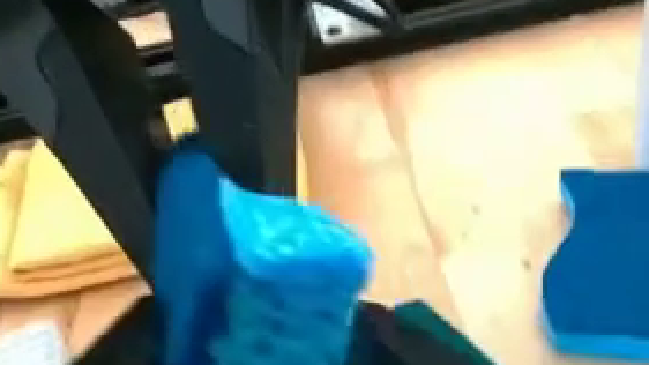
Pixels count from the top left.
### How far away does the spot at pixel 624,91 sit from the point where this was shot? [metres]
0.471 metres

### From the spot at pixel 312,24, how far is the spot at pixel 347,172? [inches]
6.1 inches

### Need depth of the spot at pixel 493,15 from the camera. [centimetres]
54.6 centimetres

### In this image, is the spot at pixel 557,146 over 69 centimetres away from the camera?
no

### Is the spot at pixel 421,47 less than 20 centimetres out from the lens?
no

